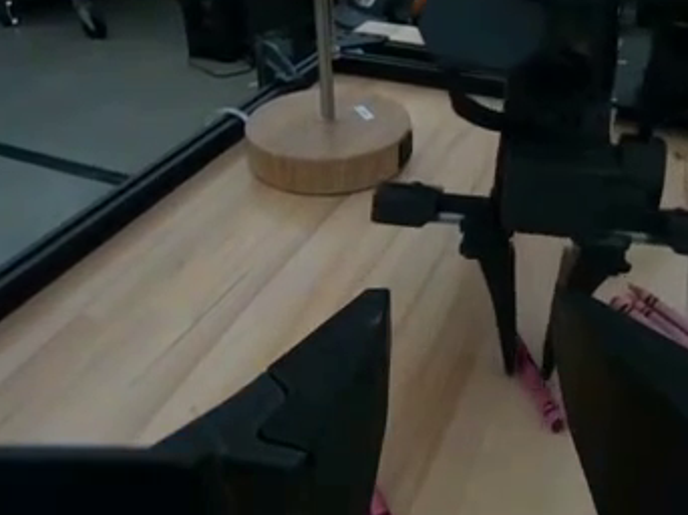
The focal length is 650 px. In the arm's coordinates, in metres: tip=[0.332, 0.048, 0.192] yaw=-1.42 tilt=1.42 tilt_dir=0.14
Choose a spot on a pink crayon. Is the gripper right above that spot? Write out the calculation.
Pink crayon: pixel (528, 373)
Spot straight below the gripper: below the picture
Gap right in the picture ≈ 0.056 m
Gap up in the picture ≈ 0.185 m
Picture right, in the arm's axes = (cos(yaw), sin(yaw)) = (cos(-1.42), sin(-1.42)) = (0.150, -0.989)
Picture up, in the arm's axes = (-sin(yaw), cos(yaw)) = (0.989, 0.150)
Move = gap right × picture right + gap up × picture up = 0.056 × (0.150, -0.989) + 0.185 × (0.989, 0.150) = (0.191, -0.028) m
Target = tip + move = (0.332, 0.048) + (0.191, -0.028) = (0.523, 0.020) m
Distance to move = √(0.191² + (-0.028)²) = 0.193 m
Lined up (within 0.02 m)? 0.193 ≥ 0.02, so no
